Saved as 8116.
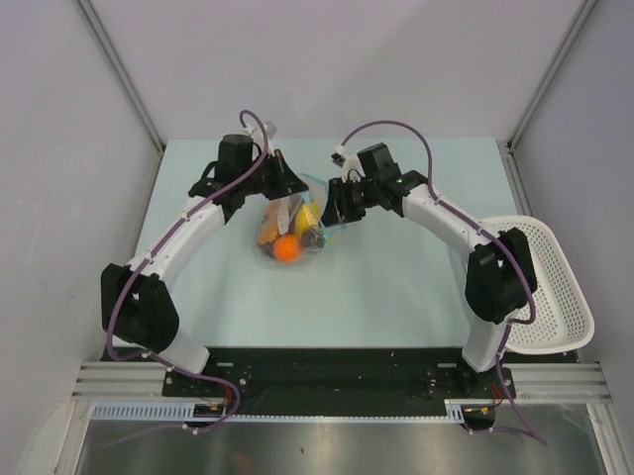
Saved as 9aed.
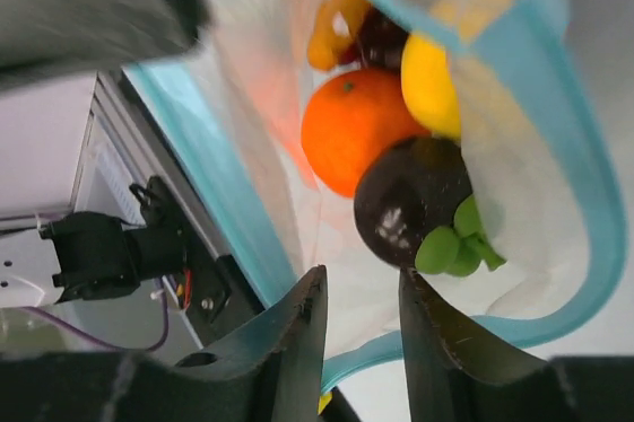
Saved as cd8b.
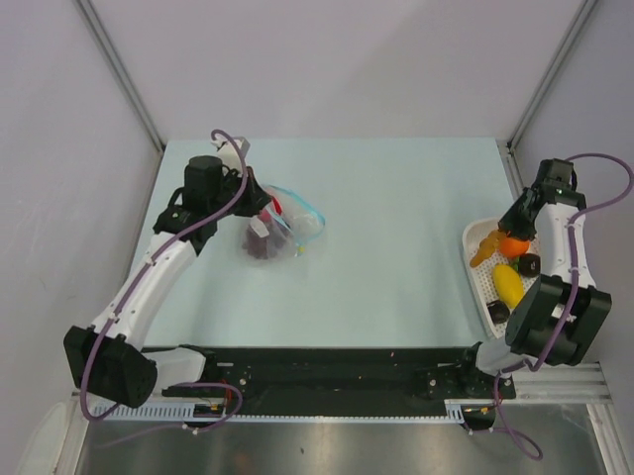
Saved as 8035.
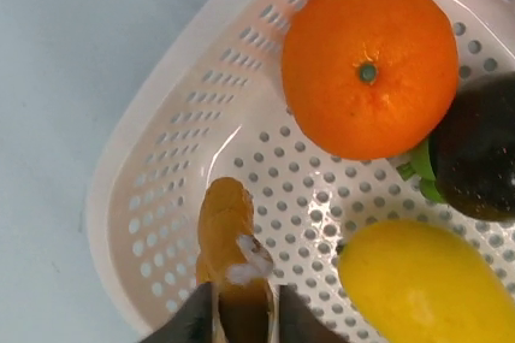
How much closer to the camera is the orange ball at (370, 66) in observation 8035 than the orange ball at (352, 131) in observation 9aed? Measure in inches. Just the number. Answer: 2.0
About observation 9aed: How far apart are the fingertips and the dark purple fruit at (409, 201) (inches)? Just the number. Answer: 2.7
